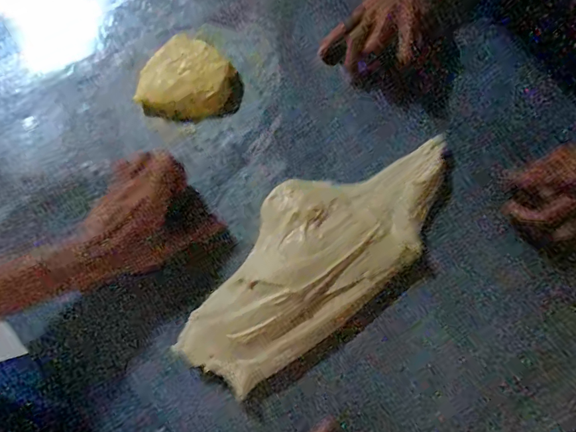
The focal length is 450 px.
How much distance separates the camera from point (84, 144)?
0.486 meters

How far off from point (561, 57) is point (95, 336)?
0.560 m

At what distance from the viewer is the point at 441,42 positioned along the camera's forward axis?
1.649 ft

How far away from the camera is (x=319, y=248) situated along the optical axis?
1.457 ft

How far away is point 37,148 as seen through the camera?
0.482 m

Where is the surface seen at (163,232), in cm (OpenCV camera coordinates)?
(-12.4, 1.7, 44.2)

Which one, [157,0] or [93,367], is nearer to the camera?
[93,367]

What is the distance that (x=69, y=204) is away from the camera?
1.551 ft

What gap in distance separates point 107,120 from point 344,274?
0.310 m

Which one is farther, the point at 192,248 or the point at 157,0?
the point at 157,0

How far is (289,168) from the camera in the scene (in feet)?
1.630

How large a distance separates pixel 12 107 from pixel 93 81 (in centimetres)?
9.3

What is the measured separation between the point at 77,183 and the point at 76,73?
0.426 ft

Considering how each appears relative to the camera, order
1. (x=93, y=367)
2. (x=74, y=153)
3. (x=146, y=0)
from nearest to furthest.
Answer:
(x=93, y=367)
(x=74, y=153)
(x=146, y=0)

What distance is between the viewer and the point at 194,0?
1.726 ft

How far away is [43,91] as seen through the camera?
49.8 cm

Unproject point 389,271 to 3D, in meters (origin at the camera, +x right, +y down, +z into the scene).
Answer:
(0.104, 0.057, 0.458)

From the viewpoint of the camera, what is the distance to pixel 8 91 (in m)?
0.500

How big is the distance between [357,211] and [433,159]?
109mm

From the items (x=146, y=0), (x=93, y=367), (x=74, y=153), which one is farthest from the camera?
(x=146, y=0)

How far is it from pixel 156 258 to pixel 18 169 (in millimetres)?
187

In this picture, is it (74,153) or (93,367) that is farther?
(74,153)

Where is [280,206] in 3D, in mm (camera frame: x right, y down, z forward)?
(-8, -10, 466)
